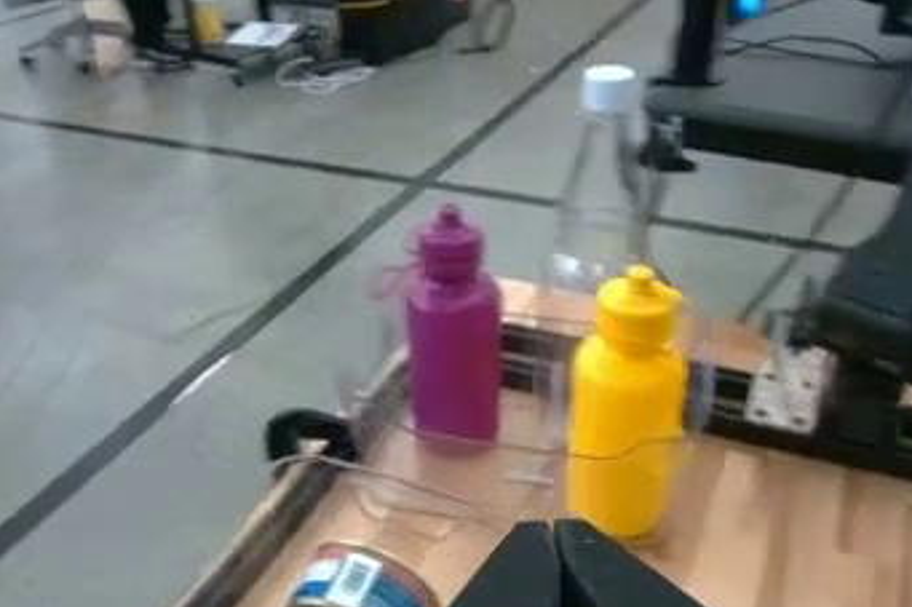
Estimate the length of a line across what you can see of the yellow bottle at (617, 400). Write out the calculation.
True span ≈ 7.1 cm
Opposite edges: (570, 397), (682, 406)
Apparent span = √((682 − 570)² + (406 − 397)²) = 112 px
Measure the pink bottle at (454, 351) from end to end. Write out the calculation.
True span ≈ 18.0 cm
Opposite edges: (454, 207), (454, 442)
Apparent span = 442 − 207 = 235 px
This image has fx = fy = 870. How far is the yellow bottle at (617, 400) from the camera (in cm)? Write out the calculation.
Distance from the camera = focal length × true span ÷ apparent span = 870 × 7.1 ÷ 112 = 55.2 cm
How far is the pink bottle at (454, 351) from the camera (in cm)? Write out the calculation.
Distance from the camera = focal length × true span ÷ apparent span = 870 × 18.0 ÷ 235 = 66.6 cm
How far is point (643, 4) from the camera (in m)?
5.45
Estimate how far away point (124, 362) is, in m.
2.37
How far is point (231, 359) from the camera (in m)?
2.37
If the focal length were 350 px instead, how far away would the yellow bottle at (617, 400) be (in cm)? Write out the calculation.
Distance from the camera = focal length × true span ÷ apparent span = 350 × 7.1 ÷ 112 = 22.2 cm
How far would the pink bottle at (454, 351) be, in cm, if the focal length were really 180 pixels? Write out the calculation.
Distance from the camera = focal length × true span ÷ apparent span = 180 × 18.0 ÷ 235 = 13.8 cm
